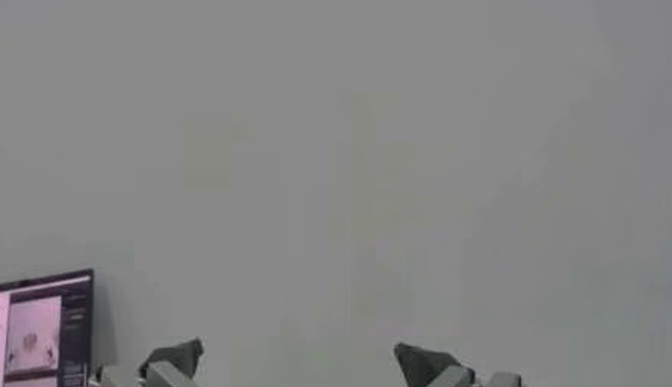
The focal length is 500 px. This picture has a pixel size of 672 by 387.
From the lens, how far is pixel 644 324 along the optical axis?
2.029 feet

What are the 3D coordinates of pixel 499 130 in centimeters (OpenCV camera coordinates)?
(21.1, -8.1, 68.6)

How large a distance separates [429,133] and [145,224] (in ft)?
1.569

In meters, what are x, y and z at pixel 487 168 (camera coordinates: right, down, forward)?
(0.197, -0.031, 0.684)

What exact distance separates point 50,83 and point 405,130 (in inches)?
26.07

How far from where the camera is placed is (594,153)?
2.145 feet

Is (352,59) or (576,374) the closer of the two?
(576,374)

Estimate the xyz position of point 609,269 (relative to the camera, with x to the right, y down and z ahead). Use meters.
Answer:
(0.330, 0.094, 0.634)

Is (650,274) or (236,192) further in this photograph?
(236,192)

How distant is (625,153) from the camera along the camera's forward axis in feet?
2.119

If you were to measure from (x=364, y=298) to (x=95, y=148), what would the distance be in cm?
54.1

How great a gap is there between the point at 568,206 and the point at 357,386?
1.194 feet

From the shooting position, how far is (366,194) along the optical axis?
0.721m

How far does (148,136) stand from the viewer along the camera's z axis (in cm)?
82.7

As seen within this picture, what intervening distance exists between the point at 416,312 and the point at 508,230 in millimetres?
161

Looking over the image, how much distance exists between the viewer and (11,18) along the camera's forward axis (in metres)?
0.921

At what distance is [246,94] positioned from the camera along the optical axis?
788 mm

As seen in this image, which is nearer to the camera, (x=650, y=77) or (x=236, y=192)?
(x=650, y=77)

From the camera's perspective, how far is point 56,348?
766mm

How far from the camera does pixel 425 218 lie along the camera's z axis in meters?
0.697

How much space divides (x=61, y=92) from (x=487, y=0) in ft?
2.400
